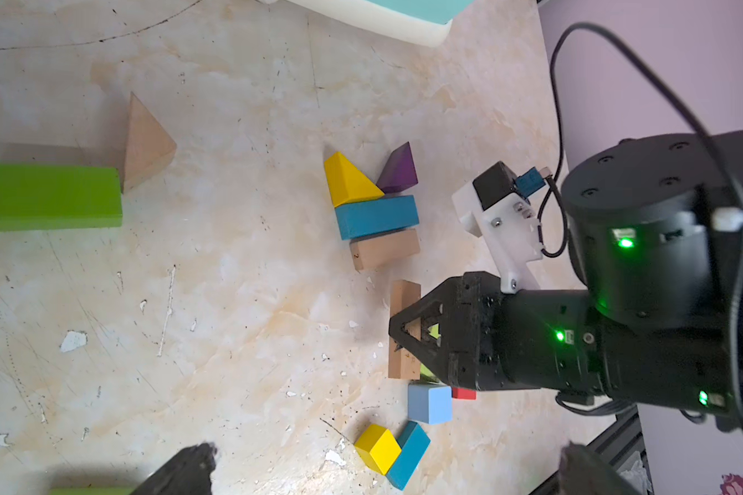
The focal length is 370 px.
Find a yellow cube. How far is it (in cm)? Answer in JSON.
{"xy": [376, 445], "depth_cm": 31.0}
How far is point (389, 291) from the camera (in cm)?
37.2
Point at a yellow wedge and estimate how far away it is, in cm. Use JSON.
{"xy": [349, 179], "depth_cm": 32.8}
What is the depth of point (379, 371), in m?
0.351
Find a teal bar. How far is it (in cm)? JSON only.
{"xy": [376, 215], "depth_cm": 35.7}
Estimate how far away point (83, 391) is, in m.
0.223
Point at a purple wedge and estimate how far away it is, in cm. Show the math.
Pixel: (398, 165)
Edge pixels: (390, 153), (399, 192)
Size in the image = sqrt((399 - 390)^2 + (192 - 153)^2) = 40 px
True size: about 4.3 cm
Distance from the camera = focal length * true size / size in the image = 370 * 4.3 / 40 = 39.8 cm
